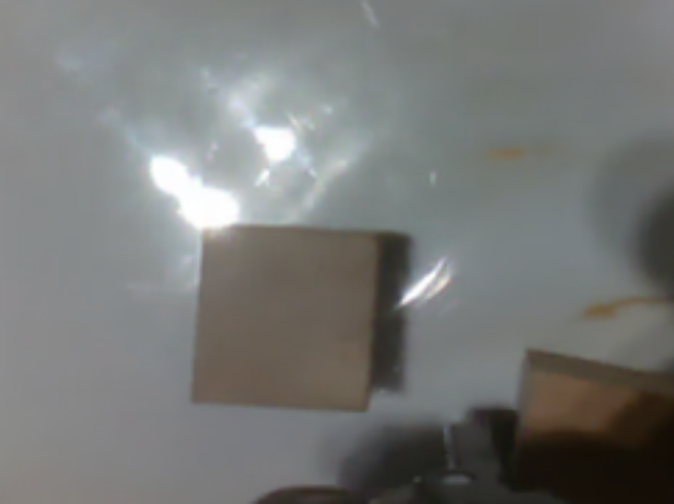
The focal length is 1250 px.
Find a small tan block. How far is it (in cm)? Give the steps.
Position in the image: (289, 278)
Opposite edges: (281, 405), (293, 228)
Apparent size = √((293 - 281)² + (405 - 228)²) = 177 px
Physical size ≈ 2.9 cm
Distance from the camera = focal length · physical size / apparent size = 1250 · 2.9 / 177 = 20.5 cm
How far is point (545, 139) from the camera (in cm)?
23.2
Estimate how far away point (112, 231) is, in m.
0.235
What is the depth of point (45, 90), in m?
0.236
